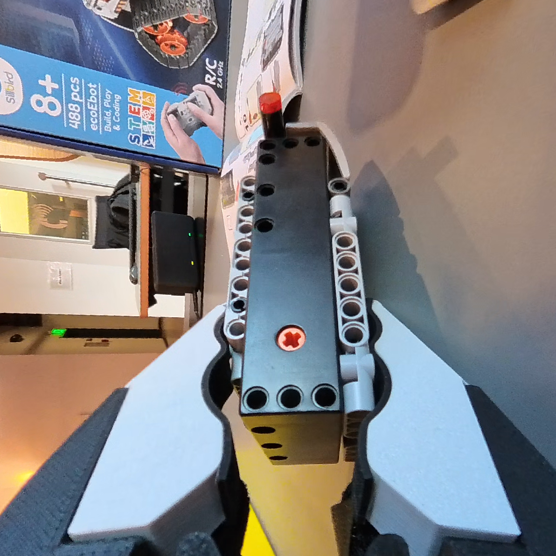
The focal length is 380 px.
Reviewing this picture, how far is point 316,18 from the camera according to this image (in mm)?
227

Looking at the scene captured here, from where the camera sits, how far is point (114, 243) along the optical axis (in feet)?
8.051

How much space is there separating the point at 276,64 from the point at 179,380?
8.70 inches

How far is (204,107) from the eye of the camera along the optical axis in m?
0.415

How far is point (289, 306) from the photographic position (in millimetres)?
101

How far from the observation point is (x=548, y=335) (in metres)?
0.085

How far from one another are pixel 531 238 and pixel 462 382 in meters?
0.040

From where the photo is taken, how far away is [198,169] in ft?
1.383

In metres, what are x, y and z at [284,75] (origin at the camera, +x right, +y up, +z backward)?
(0.005, 0.114, -0.242)

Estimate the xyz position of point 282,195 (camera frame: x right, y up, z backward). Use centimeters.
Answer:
(0.2, 2.5, -12.8)

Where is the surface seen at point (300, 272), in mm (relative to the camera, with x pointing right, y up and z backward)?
(7, 1, -108)

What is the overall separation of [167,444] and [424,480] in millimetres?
51

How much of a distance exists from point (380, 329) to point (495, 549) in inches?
2.63

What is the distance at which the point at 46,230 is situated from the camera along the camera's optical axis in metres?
4.168

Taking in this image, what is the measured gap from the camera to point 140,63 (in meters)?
0.390

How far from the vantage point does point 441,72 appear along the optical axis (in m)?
0.131
